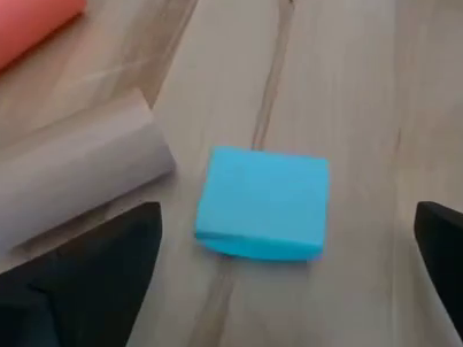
Suppose the picture is mirrored left-to-right. Is the light blue cube @ (x=263, y=202) then to the right or left of the tan cylinder @ (x=56, y=184)?
=> left
In this frame rotated by 180 degrees, is the tan cylinder @ (x=56, y=184) to the left or right of the light blue cube @ (x=263, y=202)?
=> right
